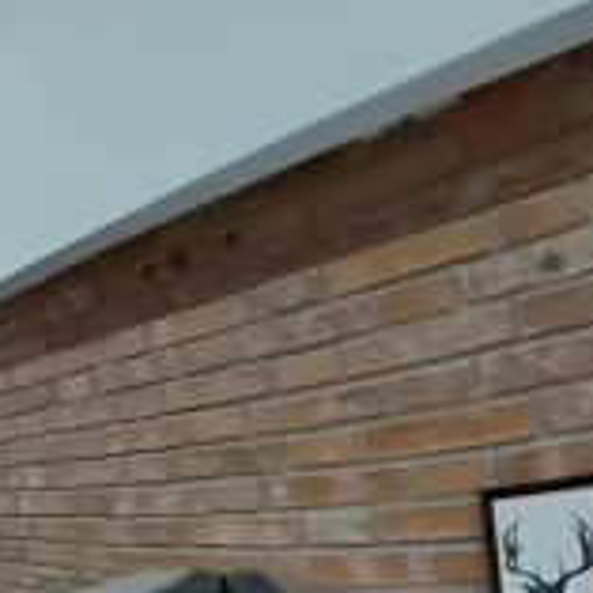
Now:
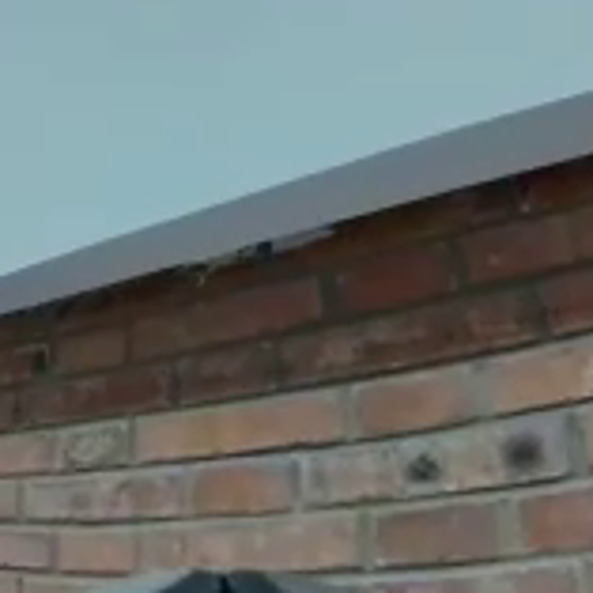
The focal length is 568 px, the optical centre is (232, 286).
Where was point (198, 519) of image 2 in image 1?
[386, 328]
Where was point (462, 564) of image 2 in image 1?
[587, 325]
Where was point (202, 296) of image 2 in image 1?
[362, 164]
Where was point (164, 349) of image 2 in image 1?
[338, 209]
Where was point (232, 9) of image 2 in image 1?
out of view
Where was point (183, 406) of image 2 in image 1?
[361, 247]
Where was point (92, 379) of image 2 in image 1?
[282, 242]
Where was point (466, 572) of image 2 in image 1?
[591, 330]
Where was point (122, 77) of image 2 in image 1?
[277, 4]
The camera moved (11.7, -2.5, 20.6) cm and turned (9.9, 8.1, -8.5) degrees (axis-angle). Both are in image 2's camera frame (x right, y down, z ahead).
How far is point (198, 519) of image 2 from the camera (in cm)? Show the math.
Match in image 1: (386, 328)
Lens distortion: too large to triangulate
Estimated depth ≈ 55.3 cm
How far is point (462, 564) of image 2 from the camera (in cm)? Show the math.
Match in image 1: (587, 325)
Lens distortion: too large to triangulate
Estimated depth ≈ 43.4 cm
